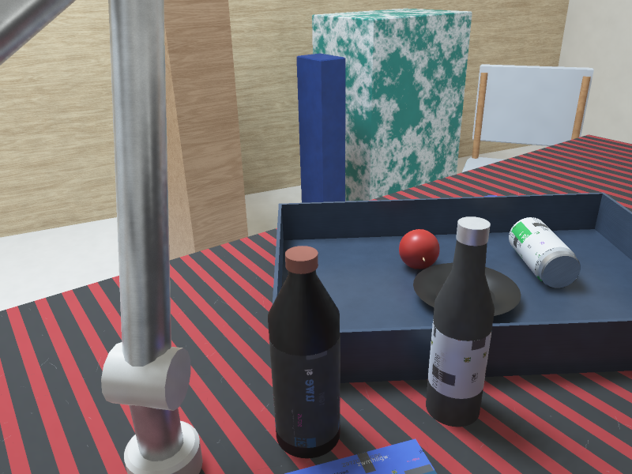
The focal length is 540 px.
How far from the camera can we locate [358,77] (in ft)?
7.524

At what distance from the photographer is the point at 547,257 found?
815 millimetres

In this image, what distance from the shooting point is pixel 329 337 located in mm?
503

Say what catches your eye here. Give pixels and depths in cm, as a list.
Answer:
- jar (544,253): 82.4 cm
- bottle (305,359): 50.1 cm

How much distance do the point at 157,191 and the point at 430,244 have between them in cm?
52.3

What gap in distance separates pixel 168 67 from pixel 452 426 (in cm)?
144.9

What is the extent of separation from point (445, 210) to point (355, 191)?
1.539 meters

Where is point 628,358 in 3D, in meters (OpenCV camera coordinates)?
(0.380, 0.148, 0.658)

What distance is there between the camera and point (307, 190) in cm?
225.2

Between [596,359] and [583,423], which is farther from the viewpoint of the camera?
[596,359]

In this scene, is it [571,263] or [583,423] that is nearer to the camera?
[583,423]

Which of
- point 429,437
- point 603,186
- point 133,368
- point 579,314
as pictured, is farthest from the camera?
point 603,186

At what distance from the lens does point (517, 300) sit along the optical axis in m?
0.778

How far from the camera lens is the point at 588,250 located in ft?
3.114

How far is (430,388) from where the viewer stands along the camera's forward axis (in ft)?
1.959

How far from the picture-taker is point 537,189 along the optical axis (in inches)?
48.25

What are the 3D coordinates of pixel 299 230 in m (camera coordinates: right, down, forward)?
(-0.030, -0.012, 1.002)

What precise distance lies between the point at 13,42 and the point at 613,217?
94.7cm
